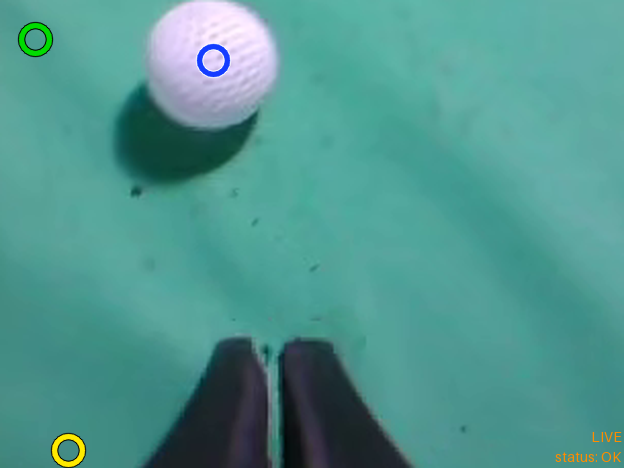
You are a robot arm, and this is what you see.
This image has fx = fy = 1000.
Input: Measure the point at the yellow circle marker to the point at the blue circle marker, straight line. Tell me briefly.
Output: approx 11.8cm
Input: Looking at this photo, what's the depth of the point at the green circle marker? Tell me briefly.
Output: Depth: 33.1cm.
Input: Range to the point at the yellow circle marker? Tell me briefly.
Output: Roughly 29.0cm.
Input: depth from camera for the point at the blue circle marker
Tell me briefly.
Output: Looks like 28.2cm.
